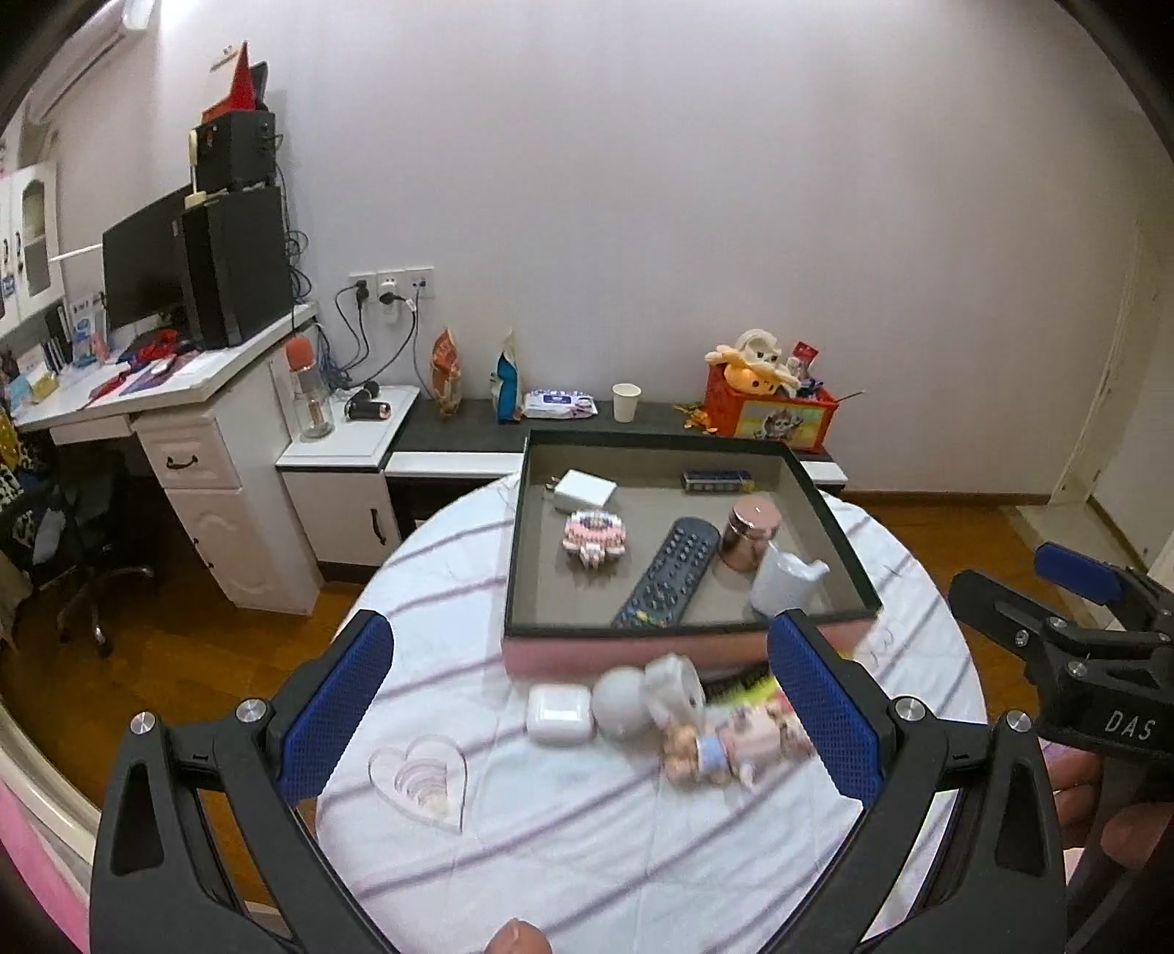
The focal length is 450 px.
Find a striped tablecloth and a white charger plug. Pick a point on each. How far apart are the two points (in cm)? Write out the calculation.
Striped tablecloth: pixel (588, 844), depth ≈ 20.2 cm
White charger plug: pixel (582, 488), depth ≈ 42.9 cm
Gap in the image plane ≈ 20.6 cm
Depth gap = 42.9 - 20.2 = 22.7 cm
Distance = sqrt(gap in the image plane^2 + depth gap^2) = sqrt(20.6^2 + 22.7^2) = 30.7 cm
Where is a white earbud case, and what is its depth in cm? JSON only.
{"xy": [560, 713], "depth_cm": 26.0}
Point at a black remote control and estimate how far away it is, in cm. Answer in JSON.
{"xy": [668, 574], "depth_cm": 35.8}
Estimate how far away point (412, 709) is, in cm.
26.6
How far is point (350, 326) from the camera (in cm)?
112.7
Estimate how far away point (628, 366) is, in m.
1.26
